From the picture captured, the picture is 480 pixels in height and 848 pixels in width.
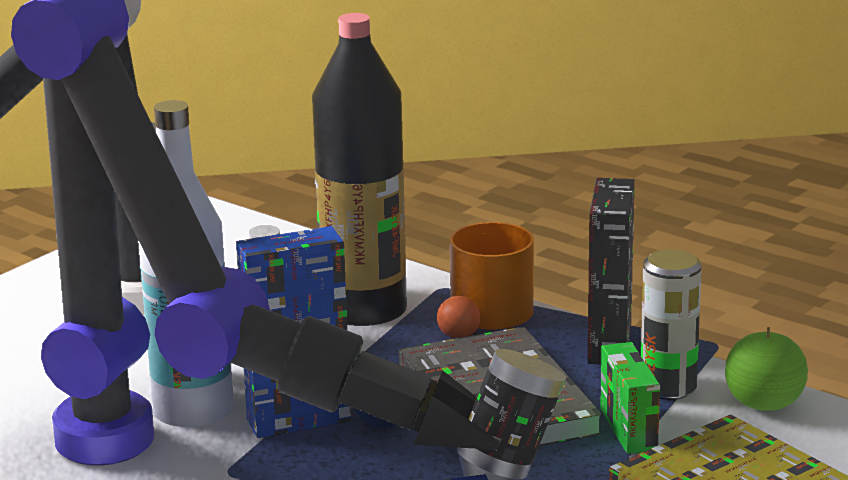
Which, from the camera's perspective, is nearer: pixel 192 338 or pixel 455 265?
pixel 192 338

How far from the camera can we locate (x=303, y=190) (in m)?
4.22

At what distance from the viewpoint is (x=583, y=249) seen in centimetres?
392.9

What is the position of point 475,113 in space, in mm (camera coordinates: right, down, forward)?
(106, -261, 4320)

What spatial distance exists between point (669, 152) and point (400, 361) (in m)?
2.43

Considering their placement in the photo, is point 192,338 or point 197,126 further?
point 197,126

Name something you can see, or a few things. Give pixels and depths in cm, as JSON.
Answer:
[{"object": "box", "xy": [629, 397], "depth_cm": 183.8}, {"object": "mug", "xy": [494, 272], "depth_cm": 206.7}]

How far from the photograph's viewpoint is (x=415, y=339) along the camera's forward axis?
2.08 m

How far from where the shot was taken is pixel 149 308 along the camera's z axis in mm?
1891

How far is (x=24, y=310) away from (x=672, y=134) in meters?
2.45

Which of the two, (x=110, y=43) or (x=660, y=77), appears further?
(x=660, y=77)

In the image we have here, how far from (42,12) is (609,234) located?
580 mm

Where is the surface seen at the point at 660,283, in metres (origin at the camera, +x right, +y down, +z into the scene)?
(0.215, 0.040, 1.902)

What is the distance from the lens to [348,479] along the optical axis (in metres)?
1.83

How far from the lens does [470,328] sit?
205.6cm

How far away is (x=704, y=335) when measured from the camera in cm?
359.4

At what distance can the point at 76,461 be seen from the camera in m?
1.86

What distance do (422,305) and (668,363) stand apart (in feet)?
1.04
